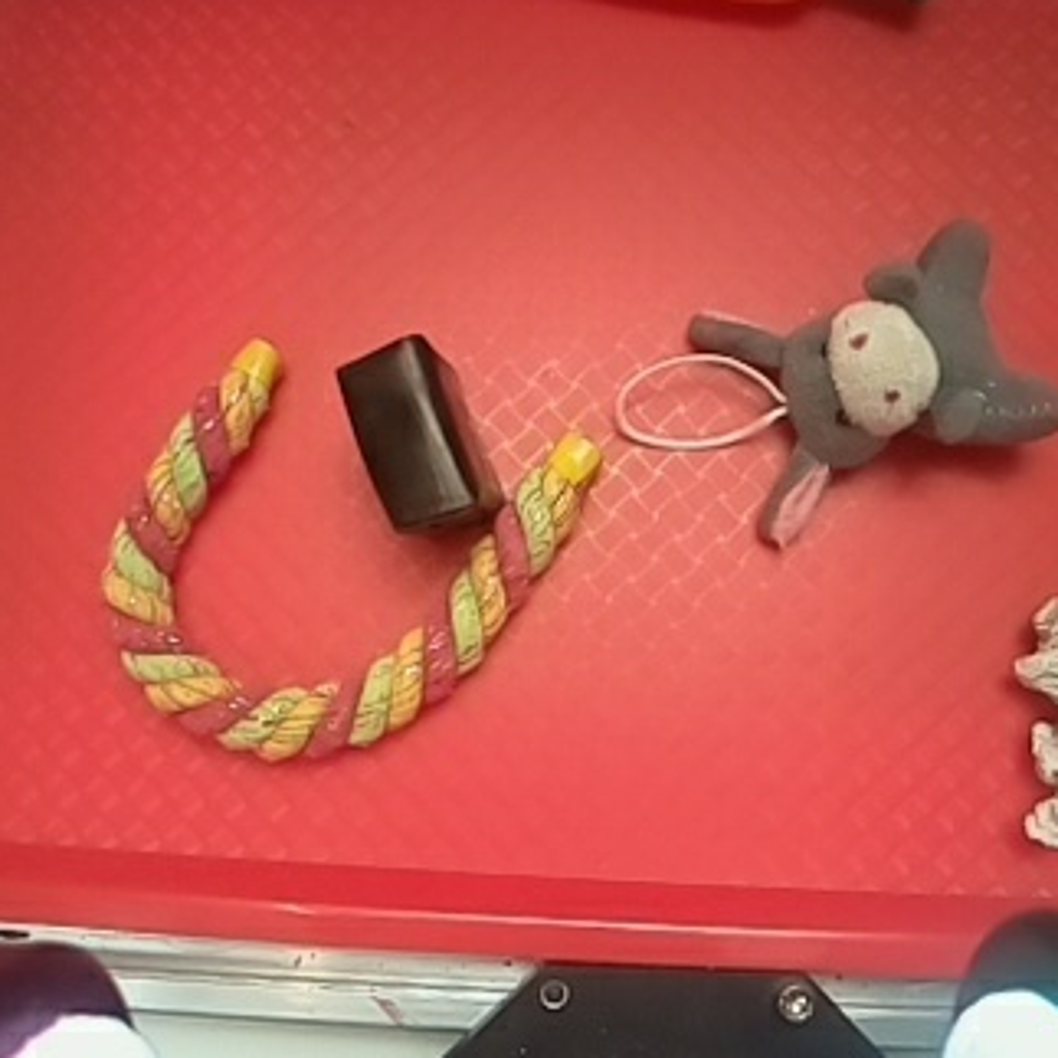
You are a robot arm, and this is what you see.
Query: In a 1x2 grid whose cells are indexed by decreasing x, which cell contains the grey plush mouse, column 1 or column 0?
Result: Column 0
Query: If the picture were reflected across its vertical centre line, is the grey plush mouse then to the right or left of the dark block at (417, 434)?
Result: Left
